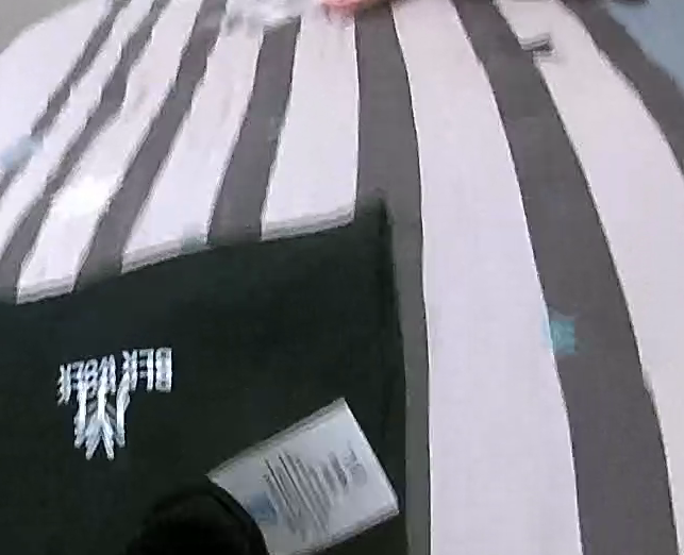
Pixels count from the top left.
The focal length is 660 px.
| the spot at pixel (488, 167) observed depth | 0.40 metres |
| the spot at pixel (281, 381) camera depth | 0.28 metres |
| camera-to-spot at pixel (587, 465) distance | 0.24 metres |
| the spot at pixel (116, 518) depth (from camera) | 0.25 metres |
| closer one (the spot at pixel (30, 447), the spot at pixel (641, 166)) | the spot at pixel (30, 447) |
